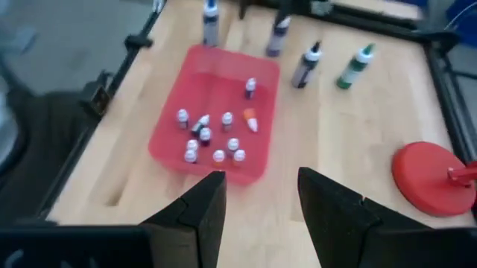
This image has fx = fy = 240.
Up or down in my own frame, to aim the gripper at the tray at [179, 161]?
The gripper should go down.
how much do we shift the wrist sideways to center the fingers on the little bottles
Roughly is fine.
Estimate: 0.07 m to the left.
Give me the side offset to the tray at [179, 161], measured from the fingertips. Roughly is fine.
From here, 0.12 m to the left.
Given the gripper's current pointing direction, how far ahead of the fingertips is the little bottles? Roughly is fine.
About 0.31 m along the axis.
